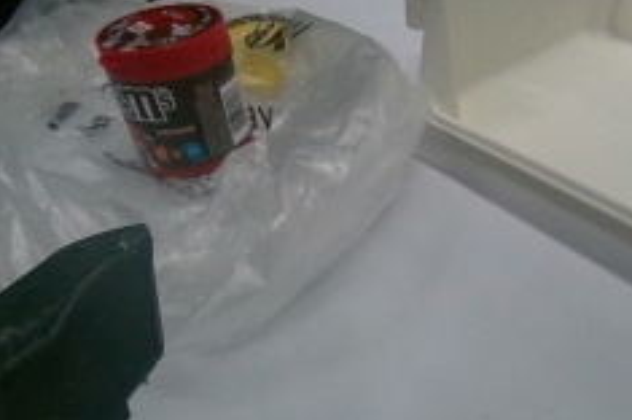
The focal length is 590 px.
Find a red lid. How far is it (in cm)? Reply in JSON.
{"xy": [165, 41], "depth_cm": 27.8}
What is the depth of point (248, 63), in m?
0.40
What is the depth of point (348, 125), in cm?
22.8
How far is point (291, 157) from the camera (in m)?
0.21
